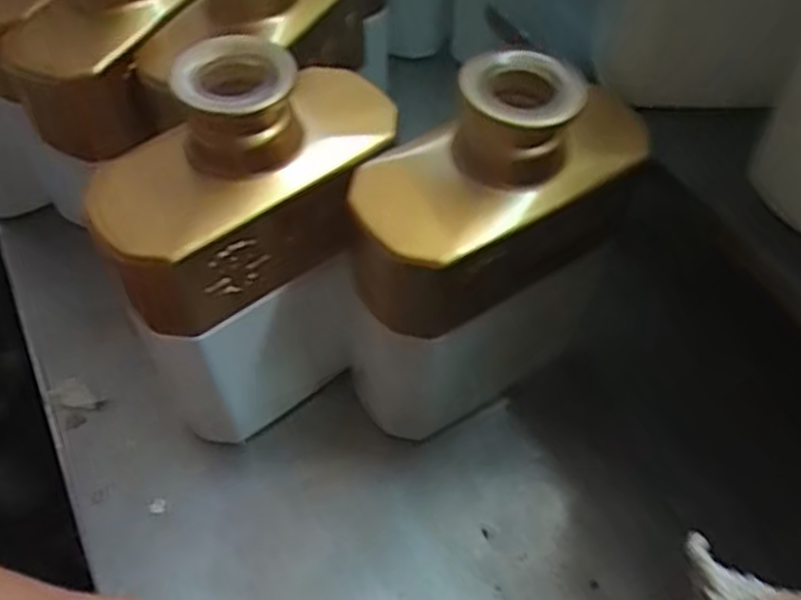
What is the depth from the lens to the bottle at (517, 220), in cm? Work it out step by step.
Edges: (493, 50), (493, 399)
Actual size across the line of sight ~ 13.3 cm
Size in pixels = 399 - 50 = 349 px
Focal length ~ 720 px
Distance = focal length * actual size / size in pixels = 720 * 13.3 / 349 = 27.4 cm
